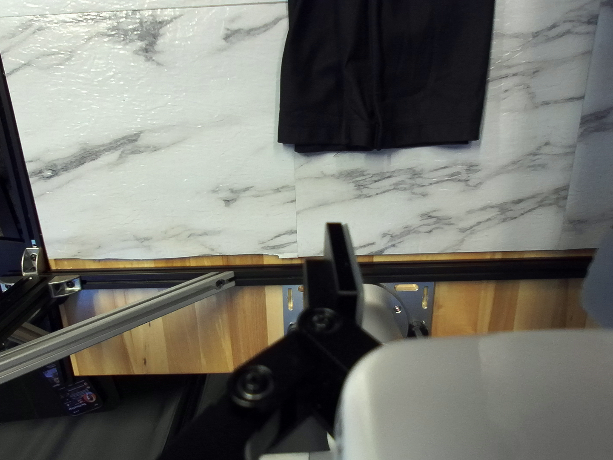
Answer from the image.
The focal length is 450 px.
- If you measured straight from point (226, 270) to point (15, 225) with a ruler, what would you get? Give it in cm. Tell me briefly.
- The distance is about 119.5 cm.
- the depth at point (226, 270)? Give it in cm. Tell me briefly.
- The camera is 54.1 cm from point (226, 270).
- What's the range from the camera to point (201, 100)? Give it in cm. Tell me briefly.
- Approximately 48.0 cm.
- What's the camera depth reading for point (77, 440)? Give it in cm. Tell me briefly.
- Maybe 97.6 cm.
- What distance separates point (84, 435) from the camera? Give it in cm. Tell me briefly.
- Somewhere near 97.9 cm.
